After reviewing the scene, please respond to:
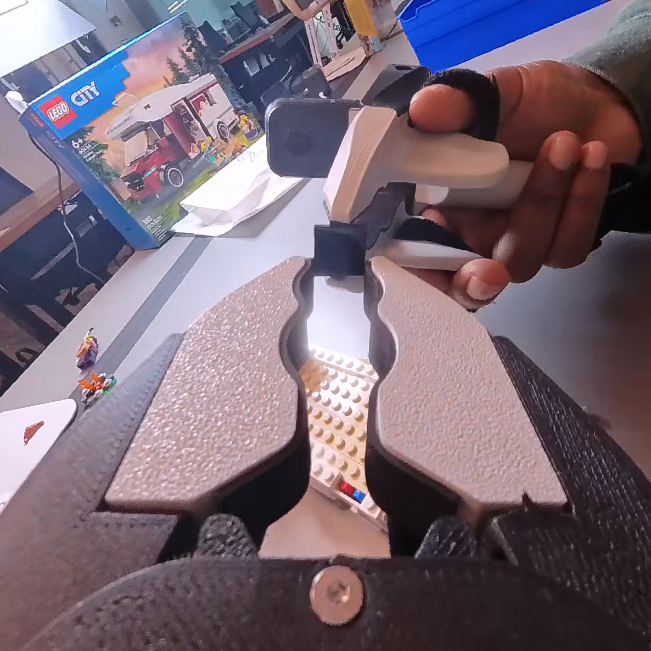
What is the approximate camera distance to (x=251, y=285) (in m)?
0.11

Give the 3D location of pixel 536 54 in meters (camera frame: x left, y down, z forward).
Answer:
(-0.247, -0.319, 0.483)

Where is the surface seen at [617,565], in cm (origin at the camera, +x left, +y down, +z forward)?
(-3.7, 3.0, 5.8)

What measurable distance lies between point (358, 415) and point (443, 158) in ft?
0.42

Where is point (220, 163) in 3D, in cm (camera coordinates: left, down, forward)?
(16.1, -25.5, 67.2)

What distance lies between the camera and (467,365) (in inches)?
3.45

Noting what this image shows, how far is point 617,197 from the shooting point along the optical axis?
0.24 metres

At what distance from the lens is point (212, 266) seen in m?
0.49

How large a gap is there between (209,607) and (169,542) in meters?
0.01

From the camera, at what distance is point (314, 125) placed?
0.818 feet

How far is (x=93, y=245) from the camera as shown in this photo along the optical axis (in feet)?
7.00

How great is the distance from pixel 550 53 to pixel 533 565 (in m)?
0.58

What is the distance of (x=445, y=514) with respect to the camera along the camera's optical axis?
6.7 cm

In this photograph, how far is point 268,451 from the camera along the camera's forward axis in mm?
72

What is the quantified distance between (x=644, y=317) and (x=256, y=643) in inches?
8.83

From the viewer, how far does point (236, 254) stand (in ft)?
1.61
